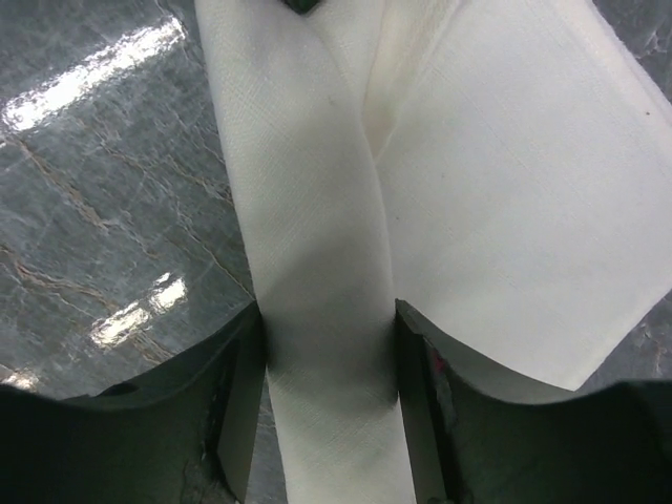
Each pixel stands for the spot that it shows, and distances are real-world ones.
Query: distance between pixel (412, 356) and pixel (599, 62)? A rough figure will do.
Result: Approx. 13 centimetres
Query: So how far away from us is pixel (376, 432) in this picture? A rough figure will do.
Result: Approx. 14 centimetres
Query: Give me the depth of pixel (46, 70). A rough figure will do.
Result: Approx. 12 centimetres
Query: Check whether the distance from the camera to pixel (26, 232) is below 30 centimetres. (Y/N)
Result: Y
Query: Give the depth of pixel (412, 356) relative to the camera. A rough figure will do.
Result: Approx. 11 centimetres
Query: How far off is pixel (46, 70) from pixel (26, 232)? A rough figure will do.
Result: Approx. 5 centimetres
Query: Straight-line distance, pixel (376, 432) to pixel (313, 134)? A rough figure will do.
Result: Approx. 10 centimetres
